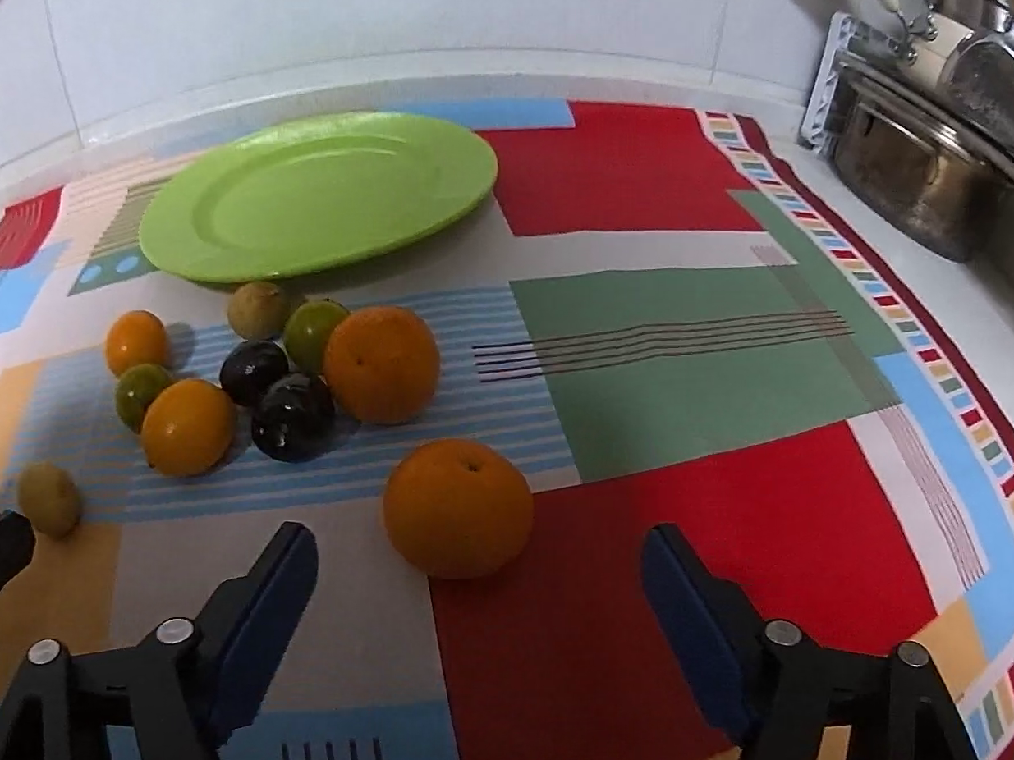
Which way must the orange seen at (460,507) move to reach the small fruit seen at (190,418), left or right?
left
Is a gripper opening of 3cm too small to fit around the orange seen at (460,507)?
yep
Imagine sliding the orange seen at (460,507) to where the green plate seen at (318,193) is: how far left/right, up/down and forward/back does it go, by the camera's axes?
9.3cm left, 14.9cm up, 15.4cm forward
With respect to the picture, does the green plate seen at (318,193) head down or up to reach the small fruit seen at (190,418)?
down
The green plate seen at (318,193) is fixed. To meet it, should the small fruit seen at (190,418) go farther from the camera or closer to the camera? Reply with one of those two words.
farther
